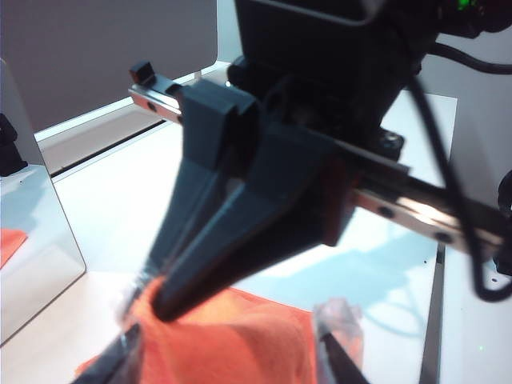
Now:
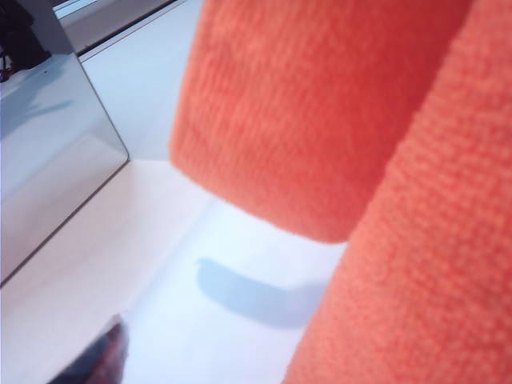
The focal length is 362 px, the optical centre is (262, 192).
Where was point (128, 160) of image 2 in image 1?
[85, 271]
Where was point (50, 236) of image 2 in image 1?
[10, 337]
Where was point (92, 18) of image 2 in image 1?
[69, 142]
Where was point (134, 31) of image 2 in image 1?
[104, 156]
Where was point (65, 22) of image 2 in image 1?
[44, 144]
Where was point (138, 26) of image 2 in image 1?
[108, 152]
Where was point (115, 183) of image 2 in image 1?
[71, 291]
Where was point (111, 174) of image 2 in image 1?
[69, 283]
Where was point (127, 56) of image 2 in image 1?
[96, 178]
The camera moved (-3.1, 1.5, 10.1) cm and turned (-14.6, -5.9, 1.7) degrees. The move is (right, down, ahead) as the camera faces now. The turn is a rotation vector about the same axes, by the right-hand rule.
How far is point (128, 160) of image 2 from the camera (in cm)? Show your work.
Same point in image 1: (85, 271)
Lens distortion: small
Without the rotation = (85, 271) rotated by (14.6, 5.9, -1.7) degrees = (134, 180)
Parallax in y = 180 - 160 = 20 px
Pixels from centre = 180 - 192 = -12 px
Depth = (focal length × move down - pixels from centre × move ahead) / parallax = (362 × 1.5 - (-12) × 10.1) / 20 = (543 - (-121.2)) / 20 = 664.2 / 20 = 33.2 cm
